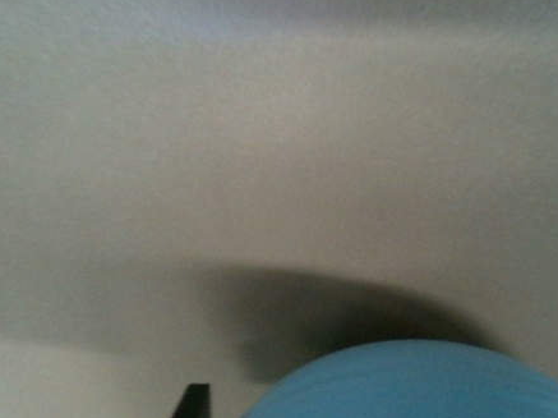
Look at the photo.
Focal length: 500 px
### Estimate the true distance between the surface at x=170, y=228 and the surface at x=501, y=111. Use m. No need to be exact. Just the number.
0.10

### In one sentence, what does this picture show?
It shows a mostly bare, pale surface with a smooth, rounded blue shape and a small dark object partly visible at the bottom edge.

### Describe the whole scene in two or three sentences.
A plain, pale beige-grey surface fills most of the slightly blurry view. A rounded blue shape rises from the bottom edge toward the right, with a dark, soft-edged shadow beside it. A small dark object pokes in at the bottom edge, to the left of the blue shape.

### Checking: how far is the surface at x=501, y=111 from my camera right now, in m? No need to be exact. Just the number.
0.12

